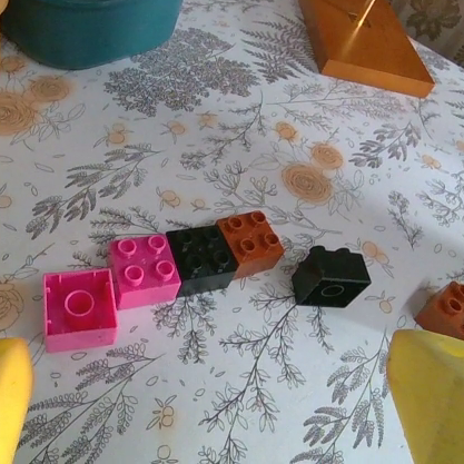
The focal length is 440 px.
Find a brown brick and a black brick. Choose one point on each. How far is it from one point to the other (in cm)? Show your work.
Brown brick: at (249, 243), depth ≈ 24.5 cm
Black brick: at (333, 276), depth ≈ 23.2 cm
Offset across the image ≈ 4.6 cm
Depth offset = 24.5 - 23.2 = 1.3 cm
Distance = √(offset across the image² + depth offset²) = √(4.6² + 1.3²) = 4.8 cm
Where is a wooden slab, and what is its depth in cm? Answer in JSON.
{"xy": [361, 36], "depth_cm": 47.1}
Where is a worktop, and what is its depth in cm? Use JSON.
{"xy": [174, 129], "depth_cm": 32.5}
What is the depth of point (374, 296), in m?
0.270
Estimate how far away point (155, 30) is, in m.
0.358
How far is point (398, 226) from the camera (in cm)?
31.6
